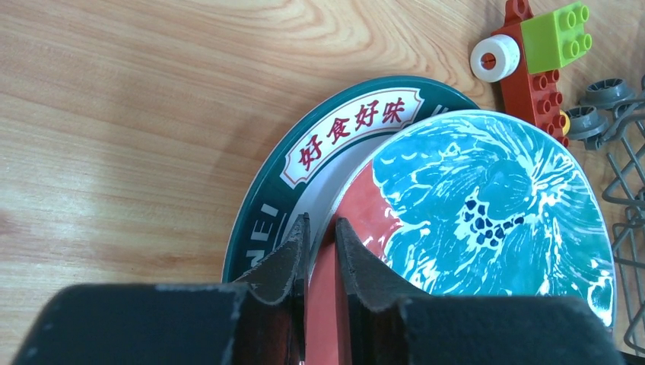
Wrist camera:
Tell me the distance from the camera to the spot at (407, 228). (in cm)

About 17.6 centimetres.

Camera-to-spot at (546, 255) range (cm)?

About 21.0 centimetres.

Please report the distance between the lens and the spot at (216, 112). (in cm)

About 14.0 centimetres.

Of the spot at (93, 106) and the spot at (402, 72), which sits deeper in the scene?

The spot at (402, 72).

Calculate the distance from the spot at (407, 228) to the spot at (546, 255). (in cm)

About 10.7 centimetres.

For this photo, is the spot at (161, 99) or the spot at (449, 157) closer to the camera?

The spot at (161, 99).

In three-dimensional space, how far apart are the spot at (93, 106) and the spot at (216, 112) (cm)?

About 4.3 centimetres.

